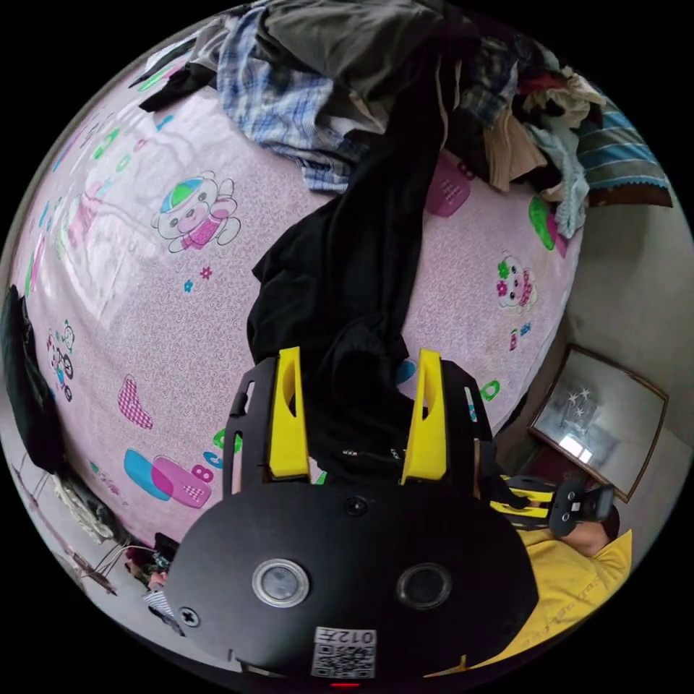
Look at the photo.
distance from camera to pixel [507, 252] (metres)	0.311
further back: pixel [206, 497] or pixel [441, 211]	pixel [206, 497]
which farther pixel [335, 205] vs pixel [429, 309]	pixel [429, 309]
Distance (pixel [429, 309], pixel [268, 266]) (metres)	0.240
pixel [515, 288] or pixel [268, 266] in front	pixel [268, 266]
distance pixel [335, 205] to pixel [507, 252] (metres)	0.352
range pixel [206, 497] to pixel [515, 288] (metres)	0.809
